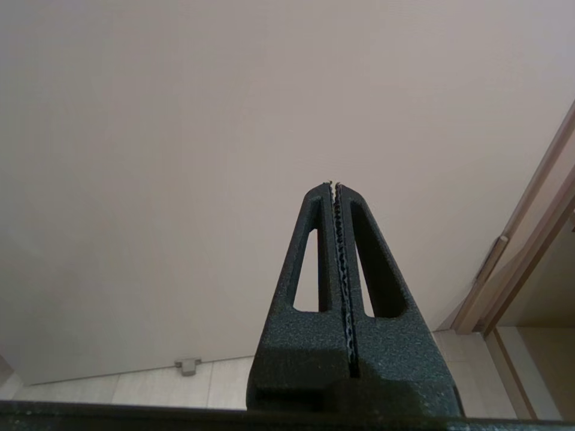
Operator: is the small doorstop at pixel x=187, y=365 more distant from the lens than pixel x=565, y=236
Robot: yes
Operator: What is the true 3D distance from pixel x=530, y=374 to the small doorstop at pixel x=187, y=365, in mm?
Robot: 663 millimeters
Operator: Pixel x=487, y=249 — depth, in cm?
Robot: 65.3 centimeters
